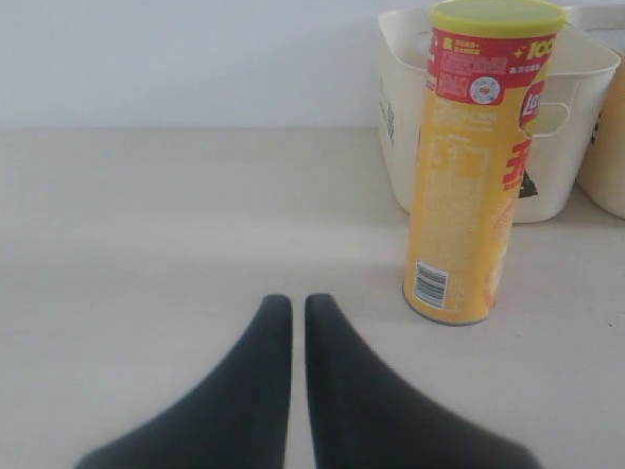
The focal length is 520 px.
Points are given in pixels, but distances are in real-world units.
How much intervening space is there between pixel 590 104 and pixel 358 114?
1.001 feet

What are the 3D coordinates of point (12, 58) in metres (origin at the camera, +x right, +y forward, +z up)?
(-0.368, 0.629, 0.215)

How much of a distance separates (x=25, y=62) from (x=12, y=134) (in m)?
0.100

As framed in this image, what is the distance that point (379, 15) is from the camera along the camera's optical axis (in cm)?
58.9

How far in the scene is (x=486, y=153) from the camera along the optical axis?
0.984 ft

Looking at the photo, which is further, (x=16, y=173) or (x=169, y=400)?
(x=16, y=173)

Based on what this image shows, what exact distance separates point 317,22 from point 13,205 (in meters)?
0.382

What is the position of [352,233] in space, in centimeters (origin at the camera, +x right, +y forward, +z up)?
(3.6, 46.8, 0.1)

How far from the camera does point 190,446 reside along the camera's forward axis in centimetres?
5.8

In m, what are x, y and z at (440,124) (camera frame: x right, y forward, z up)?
(0.075, 0.305, 0.064)

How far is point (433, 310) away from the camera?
37.1 centimetres

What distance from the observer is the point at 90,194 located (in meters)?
0.536

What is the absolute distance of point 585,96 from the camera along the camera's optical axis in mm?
396

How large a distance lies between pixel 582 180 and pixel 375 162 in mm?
204

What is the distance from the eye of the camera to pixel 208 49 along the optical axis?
0.617 metres

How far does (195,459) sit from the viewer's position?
55mm

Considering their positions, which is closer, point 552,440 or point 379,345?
point 552,440

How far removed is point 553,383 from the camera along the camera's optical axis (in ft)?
1.087

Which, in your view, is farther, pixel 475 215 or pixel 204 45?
pixel 204 45

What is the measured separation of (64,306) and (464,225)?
296mm

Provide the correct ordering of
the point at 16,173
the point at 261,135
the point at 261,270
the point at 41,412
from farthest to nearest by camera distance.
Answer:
the point at 261,135 → the point at 16,173 → the point at 261,270 → the point at 41,412

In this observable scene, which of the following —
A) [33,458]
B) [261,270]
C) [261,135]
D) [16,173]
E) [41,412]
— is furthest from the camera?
[261,135]

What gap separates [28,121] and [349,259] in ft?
1.640
